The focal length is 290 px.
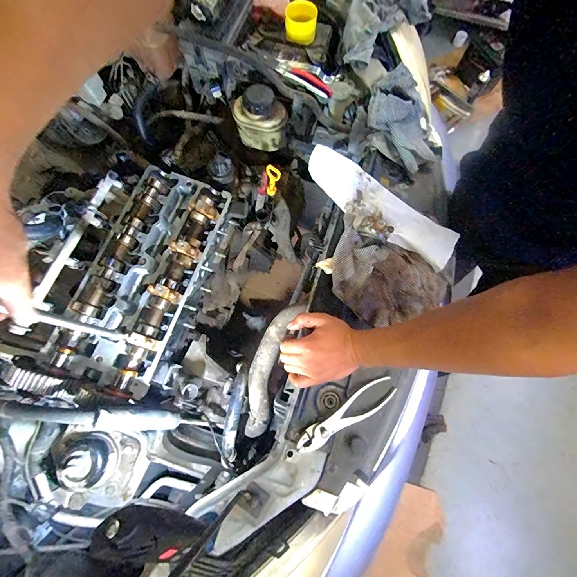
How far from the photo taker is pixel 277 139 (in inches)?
26.04

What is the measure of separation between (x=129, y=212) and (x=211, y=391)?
0.431 m

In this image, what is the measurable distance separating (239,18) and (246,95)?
0.688 feet

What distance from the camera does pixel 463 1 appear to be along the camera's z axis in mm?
1615

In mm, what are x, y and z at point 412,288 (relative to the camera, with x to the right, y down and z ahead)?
(225, 0, 530)

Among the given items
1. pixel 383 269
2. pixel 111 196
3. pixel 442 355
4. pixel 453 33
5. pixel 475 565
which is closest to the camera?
pixel 442 355

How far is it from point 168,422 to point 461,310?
47.4 centimetres

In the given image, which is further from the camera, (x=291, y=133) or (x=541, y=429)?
(x=541, y=429)

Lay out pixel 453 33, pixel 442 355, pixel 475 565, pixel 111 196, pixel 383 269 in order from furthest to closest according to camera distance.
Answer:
pixel 453 33, pixel 475 565, pixel 111 196, pixel 383 269, pixel 442 355

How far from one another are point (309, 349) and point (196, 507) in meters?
0.290

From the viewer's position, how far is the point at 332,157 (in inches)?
22.36

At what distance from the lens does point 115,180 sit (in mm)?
604

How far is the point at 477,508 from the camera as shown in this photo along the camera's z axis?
108.8 centimetres

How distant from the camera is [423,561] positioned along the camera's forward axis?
1.066 meters

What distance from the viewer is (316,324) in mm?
472

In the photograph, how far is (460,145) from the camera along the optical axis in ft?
5.459

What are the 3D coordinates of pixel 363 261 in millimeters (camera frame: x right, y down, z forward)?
(136, -49, 534)

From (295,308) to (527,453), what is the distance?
1206 millimetres

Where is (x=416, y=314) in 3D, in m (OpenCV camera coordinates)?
(0.234, 0.047, 0.533)

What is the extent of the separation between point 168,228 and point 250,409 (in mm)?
414

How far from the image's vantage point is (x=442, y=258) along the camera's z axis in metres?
0.558

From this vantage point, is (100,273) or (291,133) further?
(291,133)

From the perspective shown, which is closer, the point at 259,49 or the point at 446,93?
the point at 259,49
